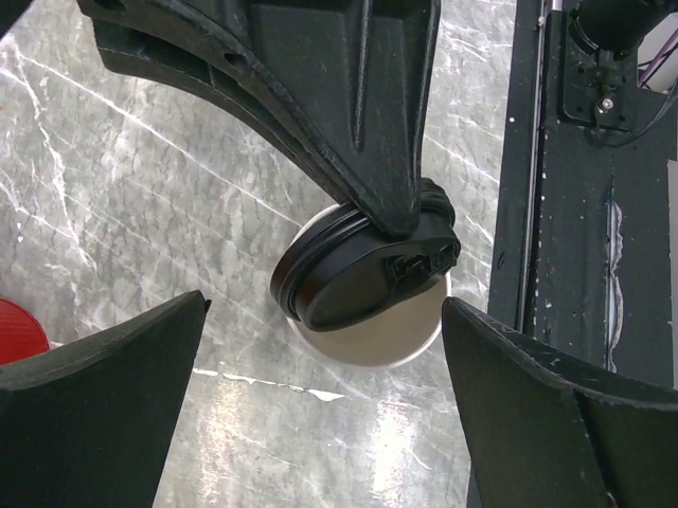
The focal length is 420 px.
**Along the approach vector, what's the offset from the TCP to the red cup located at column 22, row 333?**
Along the tool axis, the red cup located at column 22, row 333 sits beyond the tool tip by 51 mm.

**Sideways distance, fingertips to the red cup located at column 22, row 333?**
The side-to-side move that centers the gripper on the red cup located at column 22, row 333 is 206 mm left.

